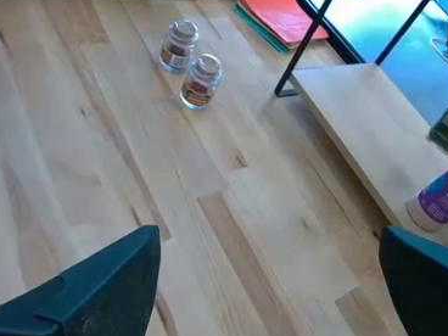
The jar at (x=177, y=50) measures 4 cm across.
At its longest, the jar at (x=177, y=50) measures roughly 7 cm.
